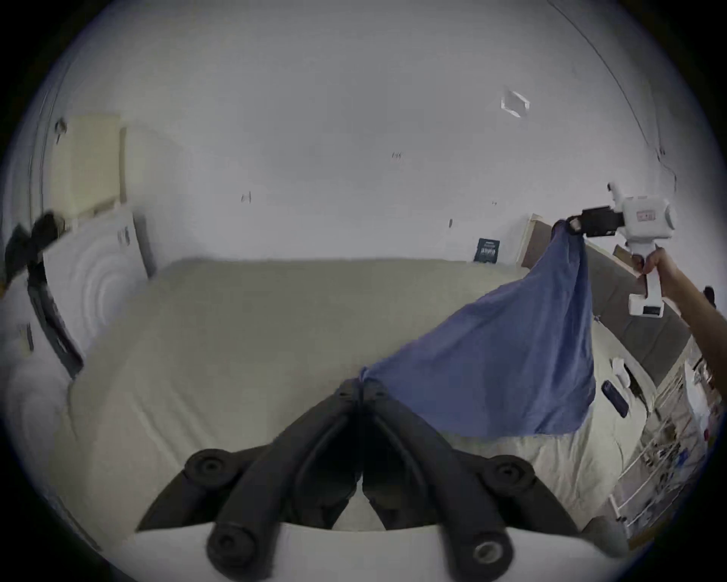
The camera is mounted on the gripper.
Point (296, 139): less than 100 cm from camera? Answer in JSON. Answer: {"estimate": true}
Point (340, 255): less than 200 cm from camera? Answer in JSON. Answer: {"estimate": true}
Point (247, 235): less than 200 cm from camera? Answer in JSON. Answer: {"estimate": true}
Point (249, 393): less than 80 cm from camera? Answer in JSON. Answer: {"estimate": true}
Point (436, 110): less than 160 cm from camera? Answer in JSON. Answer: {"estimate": true}
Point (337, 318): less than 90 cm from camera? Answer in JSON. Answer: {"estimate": true}
